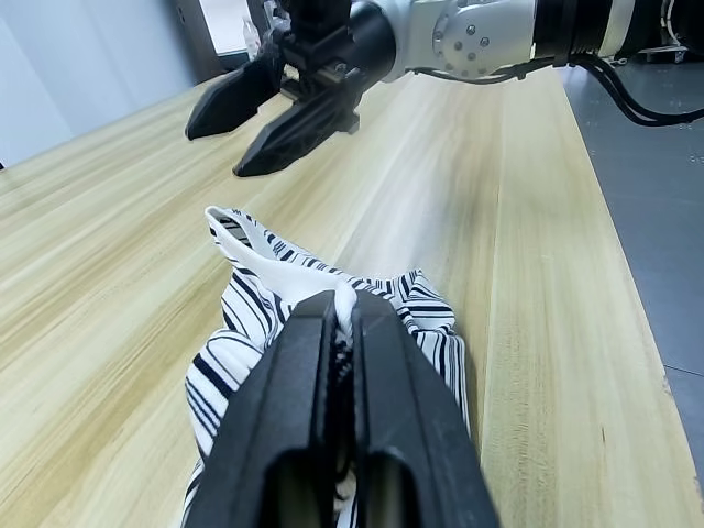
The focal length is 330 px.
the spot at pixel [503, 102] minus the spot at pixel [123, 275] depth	27.8 cm
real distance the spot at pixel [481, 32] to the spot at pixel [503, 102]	47.4 cm
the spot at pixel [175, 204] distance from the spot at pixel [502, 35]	43.4 cm
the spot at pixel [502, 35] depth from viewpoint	23.3 cm
